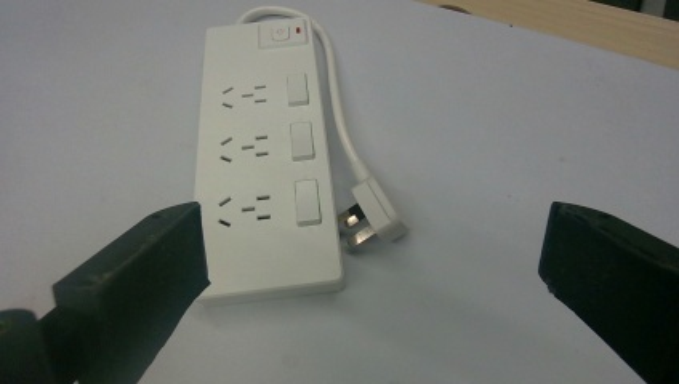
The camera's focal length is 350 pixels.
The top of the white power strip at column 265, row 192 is 3 cm above the table.
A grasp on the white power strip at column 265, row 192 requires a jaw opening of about 8 cm.
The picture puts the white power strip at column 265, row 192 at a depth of 21 cm.
